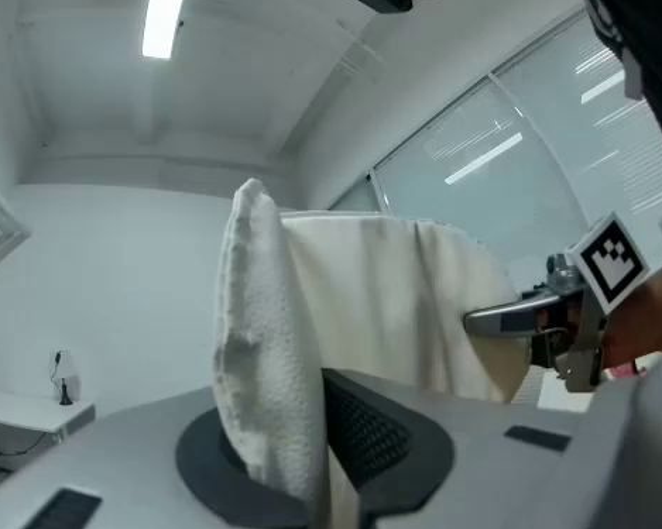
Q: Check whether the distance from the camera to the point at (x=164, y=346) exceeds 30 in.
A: Yes.
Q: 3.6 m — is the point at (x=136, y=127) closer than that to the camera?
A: Yes.
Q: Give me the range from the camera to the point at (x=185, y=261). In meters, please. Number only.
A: 1.581
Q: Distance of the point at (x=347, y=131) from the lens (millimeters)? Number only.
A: 2052
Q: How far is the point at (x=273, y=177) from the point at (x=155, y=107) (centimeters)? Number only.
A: 164.3
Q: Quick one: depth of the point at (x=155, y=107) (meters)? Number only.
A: 1.533
